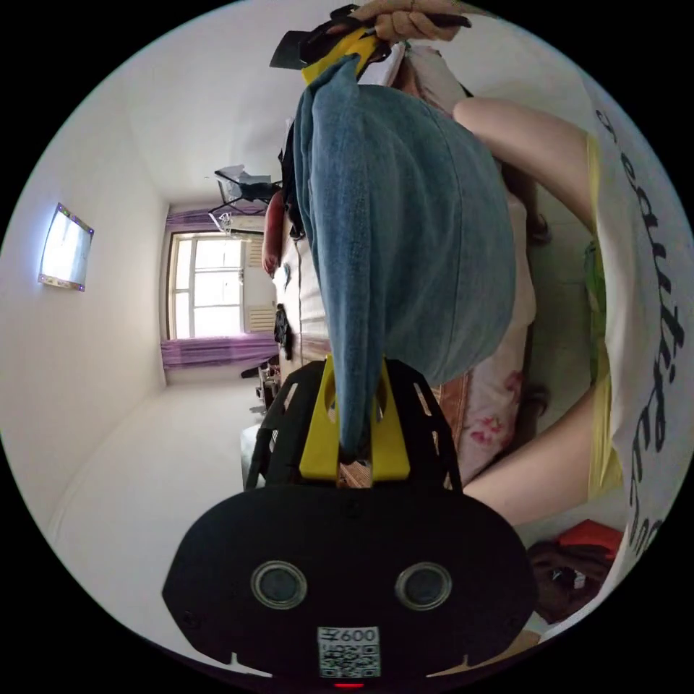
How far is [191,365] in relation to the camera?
3.35 metres

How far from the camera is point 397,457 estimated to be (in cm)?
6.6

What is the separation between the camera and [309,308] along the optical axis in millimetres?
1116

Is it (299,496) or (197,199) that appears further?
(197,199)

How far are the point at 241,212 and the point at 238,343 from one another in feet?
8.04

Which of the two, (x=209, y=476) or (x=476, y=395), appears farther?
(x=209, y=476)

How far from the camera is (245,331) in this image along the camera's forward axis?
12.984 ft

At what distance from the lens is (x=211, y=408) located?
9.001ft

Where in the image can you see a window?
(210, 285)

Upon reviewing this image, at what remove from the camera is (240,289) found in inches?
148.40

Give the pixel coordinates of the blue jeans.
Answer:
(404, 246)

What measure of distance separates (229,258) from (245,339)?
1.76 metres

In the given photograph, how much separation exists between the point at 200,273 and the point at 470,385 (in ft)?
15.71

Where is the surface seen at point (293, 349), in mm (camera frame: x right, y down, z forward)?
(-441, -40, 1522)

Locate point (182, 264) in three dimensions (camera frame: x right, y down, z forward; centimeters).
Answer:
(-345.5, -183.8, 309.9)

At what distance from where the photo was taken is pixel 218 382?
3.66 metres

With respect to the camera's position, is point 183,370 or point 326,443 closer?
point 326,443

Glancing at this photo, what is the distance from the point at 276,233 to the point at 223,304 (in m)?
3.00

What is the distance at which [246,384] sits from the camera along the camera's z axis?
3.77 m
